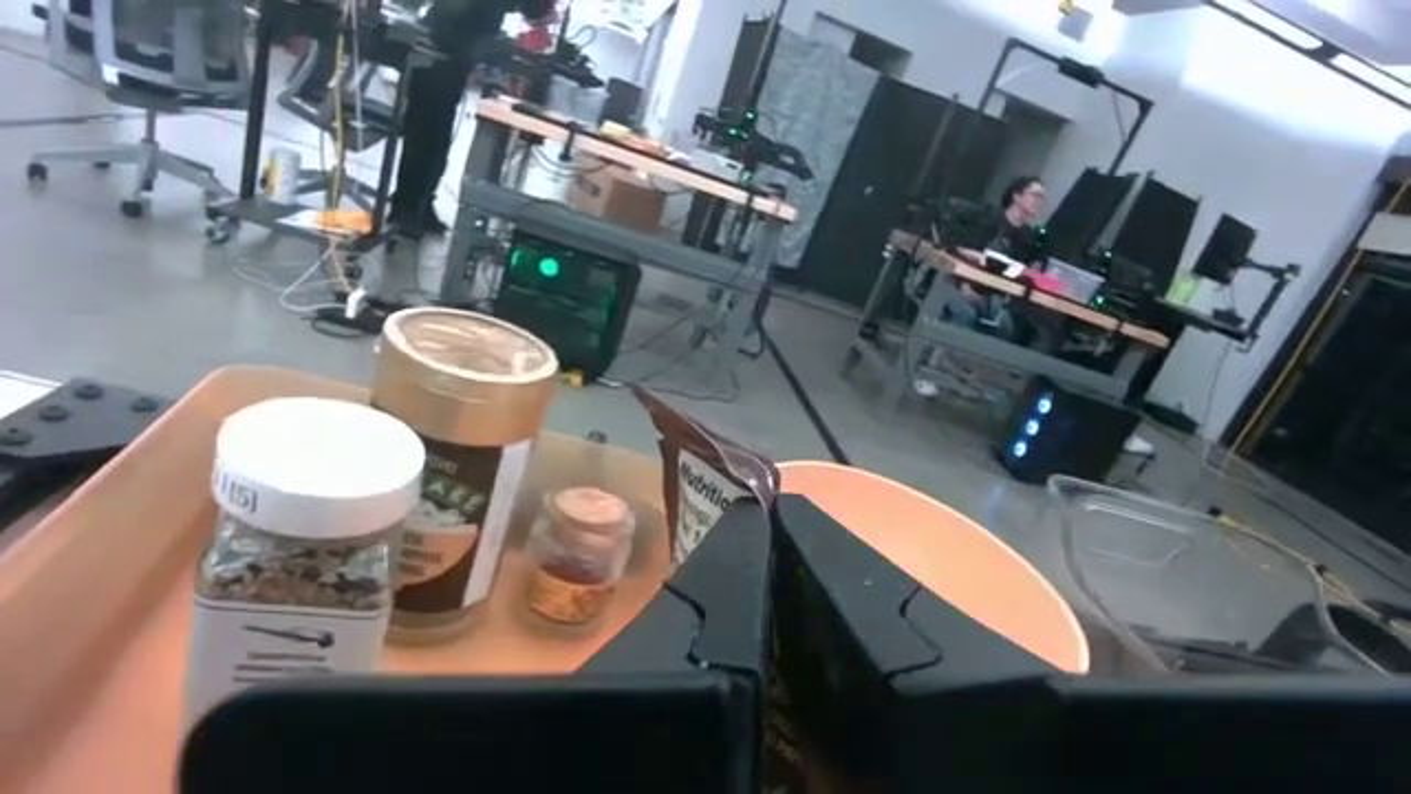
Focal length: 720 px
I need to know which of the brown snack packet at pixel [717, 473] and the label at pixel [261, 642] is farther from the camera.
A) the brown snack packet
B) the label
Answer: B) the label
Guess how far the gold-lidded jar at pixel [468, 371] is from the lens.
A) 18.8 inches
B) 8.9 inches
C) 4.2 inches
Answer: B) 8.9 inches
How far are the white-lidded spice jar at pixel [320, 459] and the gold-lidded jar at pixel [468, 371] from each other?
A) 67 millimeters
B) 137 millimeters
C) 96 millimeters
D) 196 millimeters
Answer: A) 67 millimeters
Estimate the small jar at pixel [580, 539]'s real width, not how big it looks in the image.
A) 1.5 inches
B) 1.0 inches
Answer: A) 1.5 inches
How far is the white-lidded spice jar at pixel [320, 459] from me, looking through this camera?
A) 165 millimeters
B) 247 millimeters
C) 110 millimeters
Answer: A) 165 millimeters
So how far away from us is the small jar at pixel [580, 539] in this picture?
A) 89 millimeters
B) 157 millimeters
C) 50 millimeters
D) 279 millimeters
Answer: D) 279 millimeters
